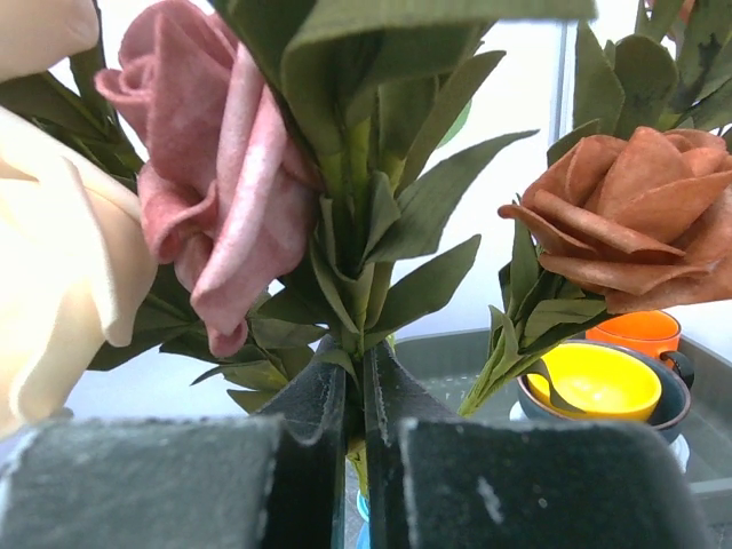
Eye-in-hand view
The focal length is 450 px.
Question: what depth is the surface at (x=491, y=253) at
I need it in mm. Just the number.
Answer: 618

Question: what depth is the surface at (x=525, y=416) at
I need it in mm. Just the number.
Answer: 423

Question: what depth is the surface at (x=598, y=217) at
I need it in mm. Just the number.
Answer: 95

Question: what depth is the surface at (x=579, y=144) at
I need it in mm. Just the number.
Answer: 104

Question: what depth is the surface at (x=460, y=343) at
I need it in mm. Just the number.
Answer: 533

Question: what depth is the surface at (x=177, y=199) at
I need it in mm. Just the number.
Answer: 91

